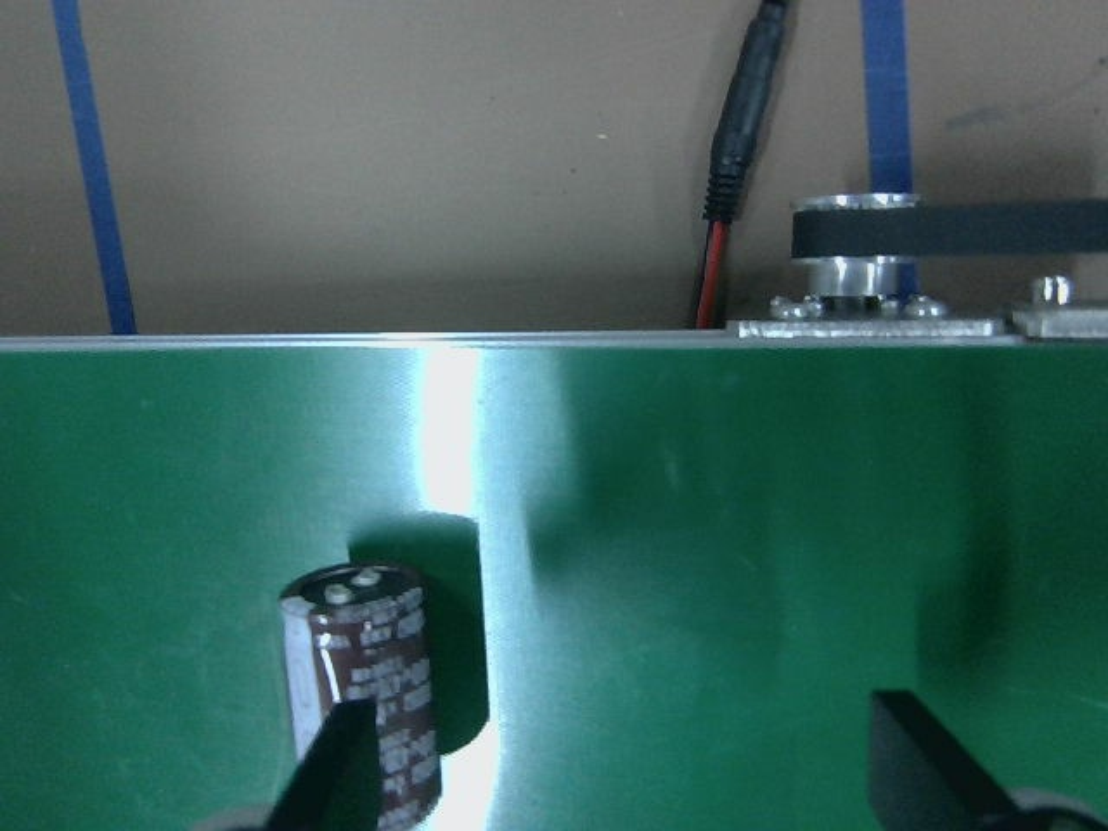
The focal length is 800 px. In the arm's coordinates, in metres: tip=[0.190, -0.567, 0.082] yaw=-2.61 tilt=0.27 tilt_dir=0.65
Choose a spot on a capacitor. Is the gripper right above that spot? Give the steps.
Capacitor: pixel (355, 648)
Going straight down, the gripper lands at: (633, 674)
Offset right in the picture ~ -0.056 m
Offset up in the picture ~ 0.010 m
Picture right, in the arm's axes = (cos(yaw), sin(yaw)) = (cos(-2.61), sin(-2.61)) = (-0.862, -0.507)
Picture up, in the arm's axes = (-sin(yaw), cos(yaw)) = (0.507, -0.862)
Move = offset right * picture right + offset up * picture up = -0.056 * (-0.862, -0.507) + 0.010 * (0.507, -0.862) = (0.053, 0.020) m
New position = tip + move = (0.190, -0.567) + (0.053, 0.020) = (0.243, -0.547) m
Distance to move = sqrt(0.053**2 + 0.020**2) = 0.057 m
Lined up (within 0.02 m)? 0.057 >= 0.02, so no
